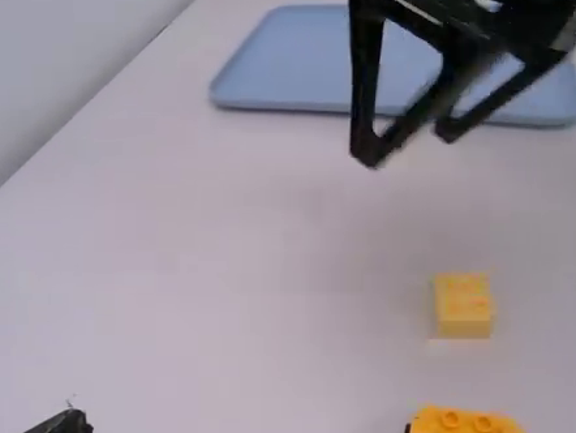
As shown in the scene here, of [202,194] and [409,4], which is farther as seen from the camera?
[202,194]

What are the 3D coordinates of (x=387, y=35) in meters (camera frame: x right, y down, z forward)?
(0.124, -0.222, 0.638)

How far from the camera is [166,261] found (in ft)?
1.264

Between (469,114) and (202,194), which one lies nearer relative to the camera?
(469,114)

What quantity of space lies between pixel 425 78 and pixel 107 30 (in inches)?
15.27

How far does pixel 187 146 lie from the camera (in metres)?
0.504

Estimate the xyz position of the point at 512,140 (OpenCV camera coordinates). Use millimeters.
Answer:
(204, -69, 450)

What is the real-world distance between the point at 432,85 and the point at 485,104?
0.102 metres

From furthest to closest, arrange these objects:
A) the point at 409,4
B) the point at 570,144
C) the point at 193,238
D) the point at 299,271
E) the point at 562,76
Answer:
1. the point at 562,76
2. the point at 570,144
3. the point at 193,238
4. the point at 299,271
5. the point at 409,4

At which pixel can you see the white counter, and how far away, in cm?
(219, 317), 33.8 cm

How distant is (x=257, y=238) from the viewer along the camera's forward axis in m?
0.394

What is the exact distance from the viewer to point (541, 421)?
254 millimetres

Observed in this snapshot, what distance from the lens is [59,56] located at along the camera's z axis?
583mm

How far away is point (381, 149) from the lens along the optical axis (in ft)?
0.729

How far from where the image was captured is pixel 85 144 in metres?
0.530

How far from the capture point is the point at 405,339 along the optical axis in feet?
1.004

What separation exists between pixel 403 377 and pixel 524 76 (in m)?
0.179

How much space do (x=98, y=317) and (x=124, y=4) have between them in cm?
47.5
